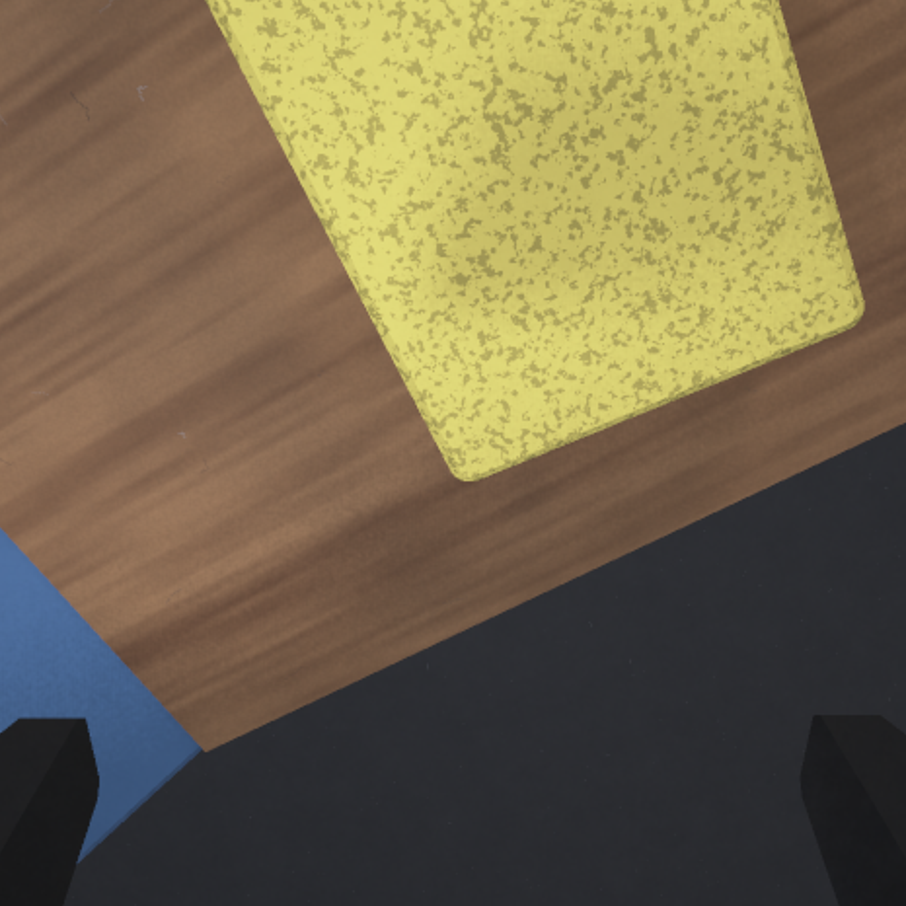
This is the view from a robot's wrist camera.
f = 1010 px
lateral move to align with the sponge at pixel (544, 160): Right 1.5 centimetres
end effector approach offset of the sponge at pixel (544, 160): 8.6 centimetres
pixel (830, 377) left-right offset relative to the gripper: Right 7.8 centimetres
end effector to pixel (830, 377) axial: 11.8 centimetres
